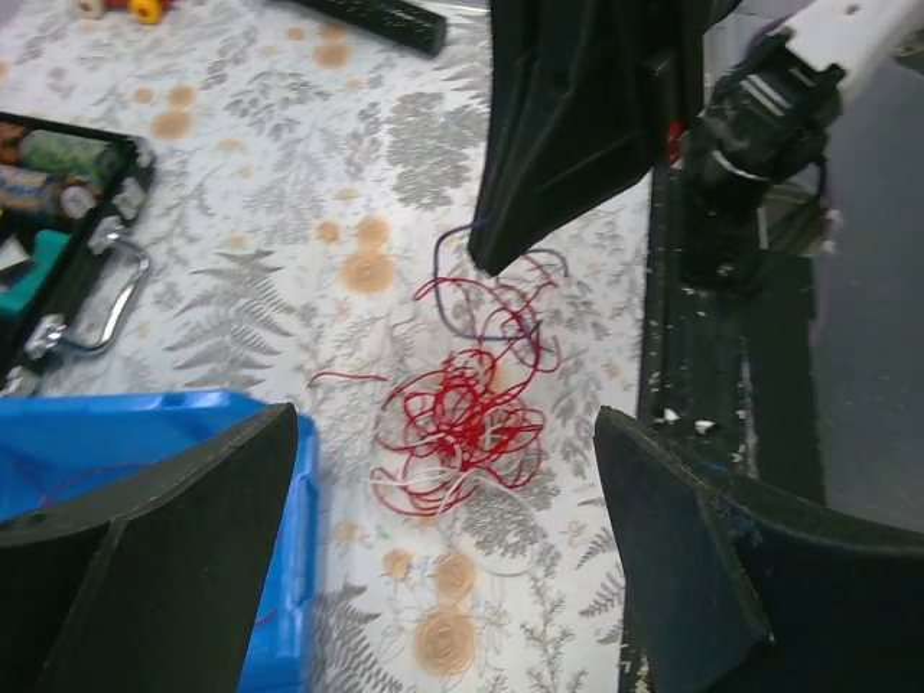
Input: Is the black case at (33, 338) sitting left or right of the fingertips?
(a) right
(b) left
Output: b
Input: Is the blue plastic bin at (65, 446) sitting left or right of the fingertips?
(a) left
(b) right
Output: a
Input: How far is the blue plastic bin at (65, 446) beyond where the jaws currently end, along the gripper axis?
(a) 18 cm
(b) 32 cm
(c) 10 cm
Output: c
Input: How far forward along the approach axis does the black case at (33, 338) sit relative to the gripper's fingertips?
(a) 19 cm
(b) 31 cm
Output: a
